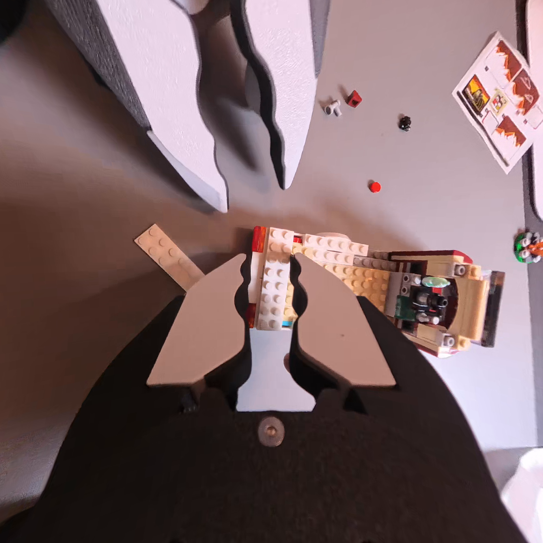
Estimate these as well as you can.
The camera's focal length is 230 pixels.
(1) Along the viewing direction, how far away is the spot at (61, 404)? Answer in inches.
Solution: About 5.3 inches
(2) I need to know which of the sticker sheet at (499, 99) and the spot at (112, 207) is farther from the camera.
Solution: The sticker sheet at (499, 99)
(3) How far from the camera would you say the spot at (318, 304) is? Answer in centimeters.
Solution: About 9.0 centimeters
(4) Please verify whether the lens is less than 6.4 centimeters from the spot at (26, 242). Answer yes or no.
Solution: No
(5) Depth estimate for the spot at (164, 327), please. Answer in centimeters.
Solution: About 7.9 centimeters
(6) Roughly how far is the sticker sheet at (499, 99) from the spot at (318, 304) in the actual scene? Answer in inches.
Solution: About 11.3 inches
